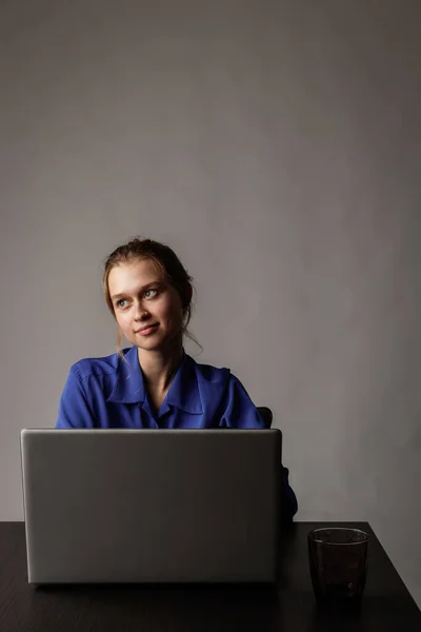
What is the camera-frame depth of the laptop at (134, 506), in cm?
117.6
